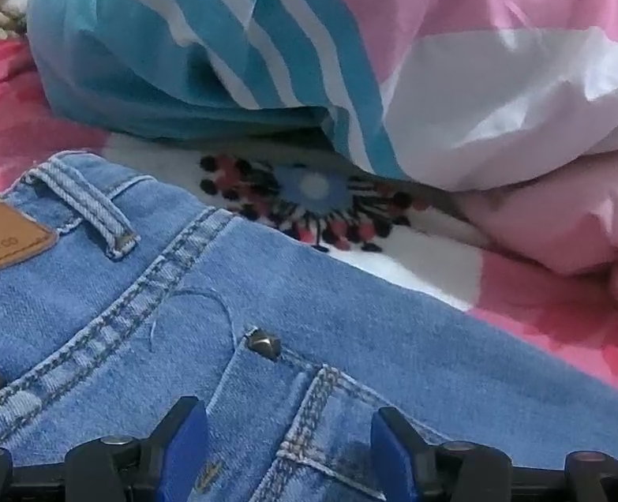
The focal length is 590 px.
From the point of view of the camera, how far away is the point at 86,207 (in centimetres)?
19.1

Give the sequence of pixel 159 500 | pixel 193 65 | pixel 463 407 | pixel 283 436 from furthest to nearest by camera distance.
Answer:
pixel 193 65, pixel 463 407, pixel 283 436, pixel 159 500

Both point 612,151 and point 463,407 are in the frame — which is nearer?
point 463,407

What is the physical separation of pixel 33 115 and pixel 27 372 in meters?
0.254

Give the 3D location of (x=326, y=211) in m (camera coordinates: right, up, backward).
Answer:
(0.009, 0.022, -0.322)

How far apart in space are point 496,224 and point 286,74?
134 mm

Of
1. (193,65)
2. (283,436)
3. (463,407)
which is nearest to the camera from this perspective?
(283,436)

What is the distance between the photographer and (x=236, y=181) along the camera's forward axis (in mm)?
325

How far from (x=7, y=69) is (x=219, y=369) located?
34.8cm

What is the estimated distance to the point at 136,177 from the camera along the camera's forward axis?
0.211m

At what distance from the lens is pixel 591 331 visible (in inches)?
11.47

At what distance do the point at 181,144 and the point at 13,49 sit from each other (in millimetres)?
220

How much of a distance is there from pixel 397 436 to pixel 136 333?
0.087 m

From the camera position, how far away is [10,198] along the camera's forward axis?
187 millimetres

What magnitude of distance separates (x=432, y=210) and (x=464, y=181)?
6.4 centimetres

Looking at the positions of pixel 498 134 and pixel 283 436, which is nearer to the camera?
pixel 283 436

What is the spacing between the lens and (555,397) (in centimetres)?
20.8

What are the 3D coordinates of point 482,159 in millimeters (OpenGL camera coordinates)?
(78, 41, -258)

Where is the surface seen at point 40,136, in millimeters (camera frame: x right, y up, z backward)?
(-155, 68, -318)

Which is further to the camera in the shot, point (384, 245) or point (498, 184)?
point (384, 245)

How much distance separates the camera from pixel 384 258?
0.307 m

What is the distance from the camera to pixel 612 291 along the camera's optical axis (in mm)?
301

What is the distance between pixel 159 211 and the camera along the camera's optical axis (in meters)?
0.206
